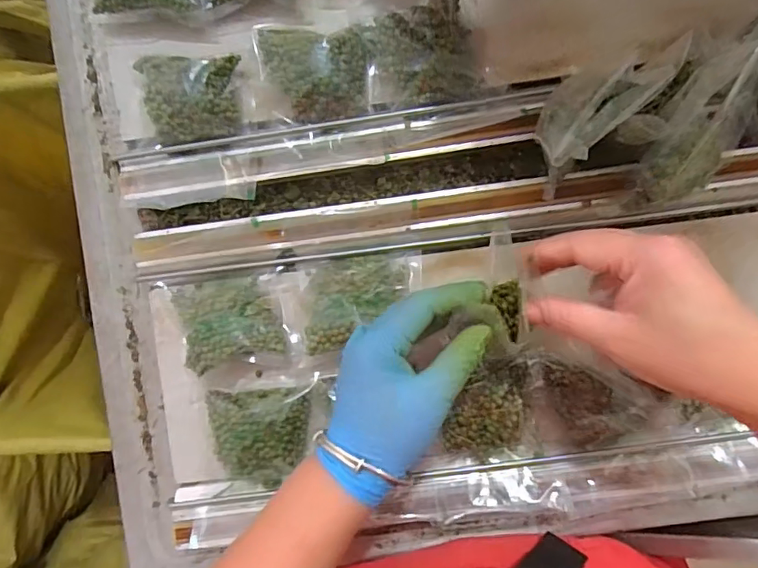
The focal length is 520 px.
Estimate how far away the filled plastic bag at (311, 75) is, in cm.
40.2
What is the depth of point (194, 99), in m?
0.396
